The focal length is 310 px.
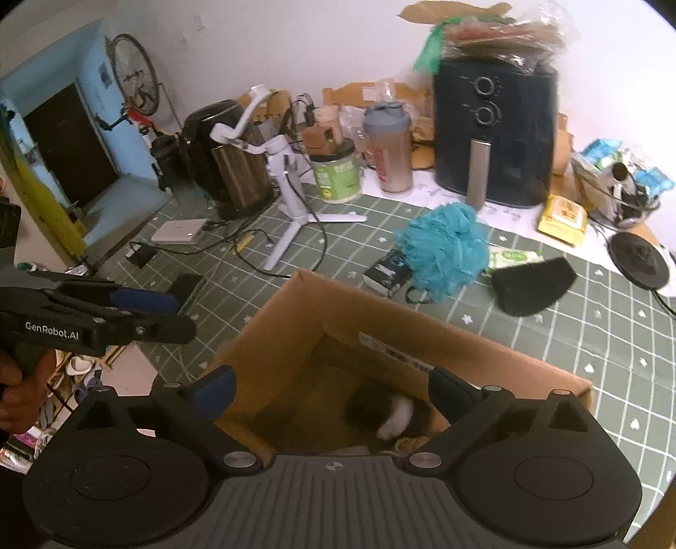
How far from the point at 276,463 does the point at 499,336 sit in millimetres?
395

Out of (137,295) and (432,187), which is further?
(432,187)

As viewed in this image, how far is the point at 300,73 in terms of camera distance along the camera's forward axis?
101.6 cm

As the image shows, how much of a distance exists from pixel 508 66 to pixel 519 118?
0.094m

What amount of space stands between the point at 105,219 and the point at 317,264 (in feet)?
11.614

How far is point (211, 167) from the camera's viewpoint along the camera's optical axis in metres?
0.590

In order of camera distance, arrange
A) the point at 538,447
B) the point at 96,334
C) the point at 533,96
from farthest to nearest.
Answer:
1. the point at 533,96
2. the point at 96,334
3. the point at 538,447

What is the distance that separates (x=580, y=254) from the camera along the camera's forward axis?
0.430 meters

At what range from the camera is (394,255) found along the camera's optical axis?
1.547ft

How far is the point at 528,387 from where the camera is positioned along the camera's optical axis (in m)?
0.195

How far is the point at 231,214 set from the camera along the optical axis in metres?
0.687

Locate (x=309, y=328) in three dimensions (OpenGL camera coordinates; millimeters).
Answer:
(-23, -34, -311)

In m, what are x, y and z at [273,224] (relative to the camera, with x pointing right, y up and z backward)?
(-0.124, 0.145, -0.649)

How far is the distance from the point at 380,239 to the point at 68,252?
270.9cm

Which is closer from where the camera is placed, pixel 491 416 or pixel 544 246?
pixel 491 416

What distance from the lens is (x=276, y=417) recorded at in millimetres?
317

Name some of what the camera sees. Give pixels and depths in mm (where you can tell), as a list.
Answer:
- green checked table (612, 338)
- white band (401, 414)
- open cardboard box (295, 316): 292 mm

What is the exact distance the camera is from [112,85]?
2.167 metres
